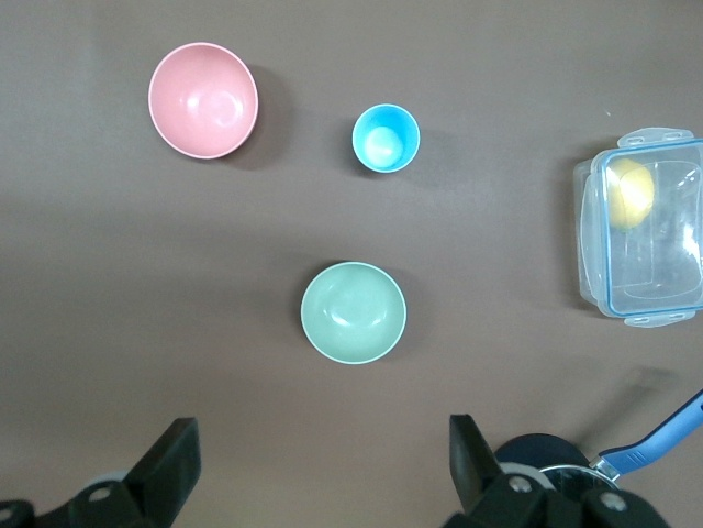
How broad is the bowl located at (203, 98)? 134 mm
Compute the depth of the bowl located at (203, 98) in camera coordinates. 552 mm
